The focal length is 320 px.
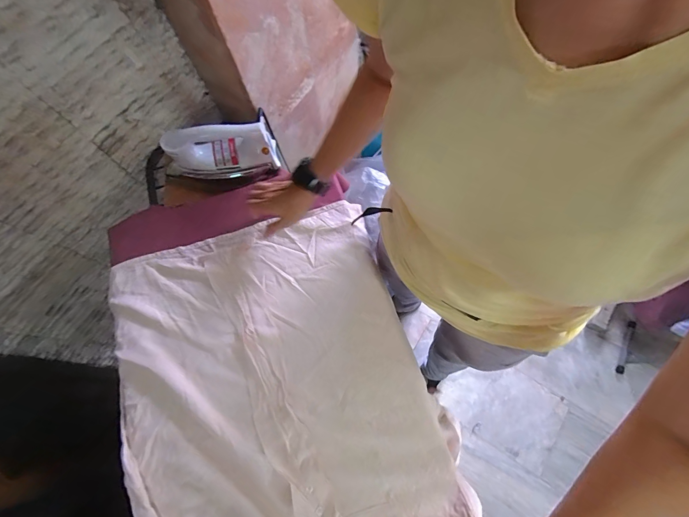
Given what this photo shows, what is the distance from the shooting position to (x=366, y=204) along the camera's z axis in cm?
110.3

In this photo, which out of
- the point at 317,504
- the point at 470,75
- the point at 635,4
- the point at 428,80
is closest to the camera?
the point at 635,4

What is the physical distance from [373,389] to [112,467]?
0.555 metres

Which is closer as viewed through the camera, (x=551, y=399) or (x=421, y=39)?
(x=421, y=39)

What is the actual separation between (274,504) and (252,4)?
81.3 cm

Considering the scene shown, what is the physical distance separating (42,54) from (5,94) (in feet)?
0.269

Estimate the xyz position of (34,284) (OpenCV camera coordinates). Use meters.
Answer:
(-0.635, 0.053, 0.655)

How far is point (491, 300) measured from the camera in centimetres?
37.9

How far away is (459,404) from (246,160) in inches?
46.51

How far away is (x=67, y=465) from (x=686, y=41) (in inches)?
36.59

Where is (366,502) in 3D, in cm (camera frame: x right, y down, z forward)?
(3.3, 35.9, 47.0)

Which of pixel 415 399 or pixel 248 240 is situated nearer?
pixel 415 399

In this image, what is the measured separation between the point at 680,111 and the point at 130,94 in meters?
0.788

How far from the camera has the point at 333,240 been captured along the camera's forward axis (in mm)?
625

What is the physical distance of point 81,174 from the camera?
620mm

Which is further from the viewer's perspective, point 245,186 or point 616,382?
point 616,382

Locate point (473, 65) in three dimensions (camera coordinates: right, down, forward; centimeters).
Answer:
(7.9, -11.9, 19.7)

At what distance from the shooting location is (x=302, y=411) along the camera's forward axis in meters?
0.514

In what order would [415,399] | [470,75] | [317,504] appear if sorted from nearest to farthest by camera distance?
[470,75] → [317,504] → [415,399]

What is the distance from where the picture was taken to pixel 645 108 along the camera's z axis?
0.510 ft

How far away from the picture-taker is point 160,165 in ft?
2.458

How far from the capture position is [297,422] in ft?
1.663

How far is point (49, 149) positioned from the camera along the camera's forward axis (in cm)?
55.8
